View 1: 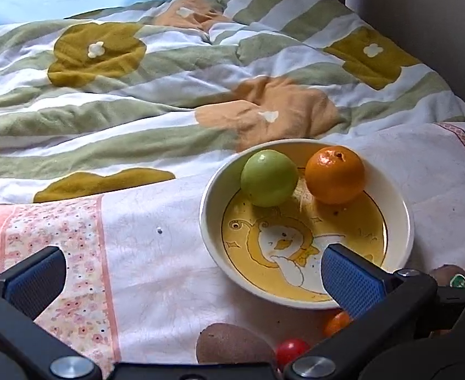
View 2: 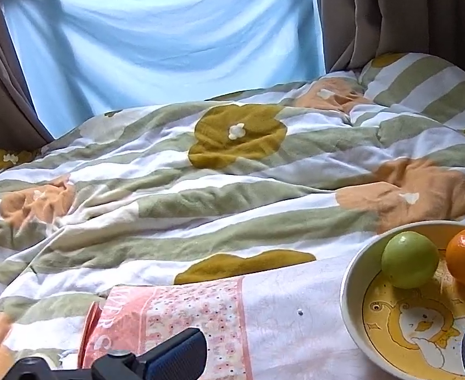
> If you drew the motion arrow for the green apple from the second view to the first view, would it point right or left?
left
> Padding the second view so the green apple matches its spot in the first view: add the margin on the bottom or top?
bottom
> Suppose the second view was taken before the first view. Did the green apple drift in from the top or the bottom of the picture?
the bottom
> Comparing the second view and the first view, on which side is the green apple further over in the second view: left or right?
right
